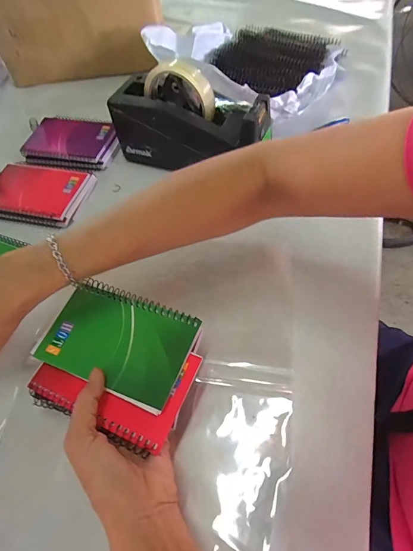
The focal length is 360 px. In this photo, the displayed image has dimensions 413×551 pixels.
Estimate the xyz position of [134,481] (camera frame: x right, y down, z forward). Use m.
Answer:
(-0.048, 0.137, 0.242)

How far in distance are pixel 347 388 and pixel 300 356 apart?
4.8 centimetres

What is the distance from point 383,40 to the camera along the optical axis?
63.3 centimetres

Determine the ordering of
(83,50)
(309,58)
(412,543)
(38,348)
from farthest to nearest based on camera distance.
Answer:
(83,50), (309,58), (412,543), (38,348)

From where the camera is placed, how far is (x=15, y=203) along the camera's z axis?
0.455m

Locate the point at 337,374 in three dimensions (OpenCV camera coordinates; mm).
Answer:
(118, 89, 326)

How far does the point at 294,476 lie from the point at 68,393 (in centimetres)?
19.5

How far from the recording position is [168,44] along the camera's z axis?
544 millimetres

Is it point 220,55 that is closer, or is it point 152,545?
point 152,545

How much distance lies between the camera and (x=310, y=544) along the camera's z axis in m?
0.260

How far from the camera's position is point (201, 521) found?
0.895 ft

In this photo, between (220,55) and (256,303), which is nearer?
(256,303)

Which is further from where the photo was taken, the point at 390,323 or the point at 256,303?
the point at 390,323

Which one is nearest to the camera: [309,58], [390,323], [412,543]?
[412,543]

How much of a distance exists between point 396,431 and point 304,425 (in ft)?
0.489

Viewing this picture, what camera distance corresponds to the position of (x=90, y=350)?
318 mm

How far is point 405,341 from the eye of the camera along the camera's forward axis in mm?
525

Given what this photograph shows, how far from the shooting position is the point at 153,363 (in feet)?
0.996

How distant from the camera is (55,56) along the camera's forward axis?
2.060 ft

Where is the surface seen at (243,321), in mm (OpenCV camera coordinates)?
(38, 47, 373)

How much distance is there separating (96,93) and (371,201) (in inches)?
21.41

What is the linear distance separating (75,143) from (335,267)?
40.0 centimetres

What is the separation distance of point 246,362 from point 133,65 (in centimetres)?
57.6
